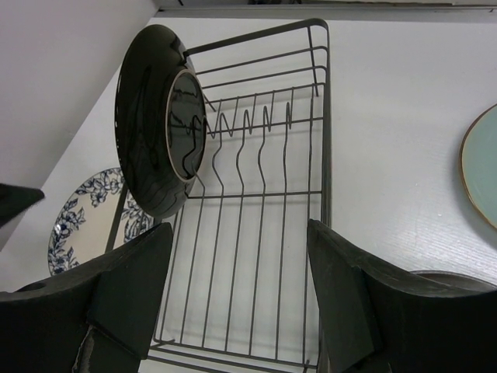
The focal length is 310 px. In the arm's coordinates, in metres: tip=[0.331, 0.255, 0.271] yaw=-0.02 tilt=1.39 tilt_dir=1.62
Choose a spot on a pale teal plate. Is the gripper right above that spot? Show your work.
Pale teal plate: pixel (478, 148)
Spot straight below the gripper: (323, 301)
Error right in the image ≈ 0.195 m
Error up in the image ≈ 0.145 m
Image right, in the arm's axes = (cos(yaw), sin(yaw)) = (cos(-0.02), sin(-0.02)) = (1.000, -0.020)
Image up, in the arm's axes = (-sin(yaw), cos(yaw)) = (0.020, 1.000)
Move = error right × image right + error up × image up = 0.195 × (1.000, -0.020) + 0.145 × (0.020, 1.000) = (0.198, 0.141) m
Goal = tip + move = (0.331, 0.255) + (0.198, 0.141) = (0.529, 0.396) m
Length of the move = √(0.198² + 0.141²) = 0.243 m
Lined up (within 0.02 m)? 0.243 ≥ 0.02, so no
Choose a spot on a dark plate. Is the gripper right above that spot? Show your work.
Dark plate: pixel (161, 122)
Spot straight below the gripper: (323, 301)
Error right in the image ≈ -0.115 m
Error up in the image ≈ 0.158 m
Image right, in the arm's axes = (cos(yaw), sin(yaw)) = (cos(-0.02), sin(-0.02)) = (1.000, -0.020)
Image up, in the arm's axes = (-sin(yaw), cos(yaw)) = (0.020, 1.000)
Move = error right × image right + error up × image up = -0.115 × (1.000, -0.020) + 0.158 × (0.020, 1.000) = (-0.112, 0.160) m
Goal = tip + move = (0.331, 0.255) + (-0.112, 0.160) = (0.219, 0.415) m
Length of the move = √((-0.112)² + 0.160²) = 0.195 m
Lined up (within 0.02 m)? 0.195 ≥ 0.02, so no
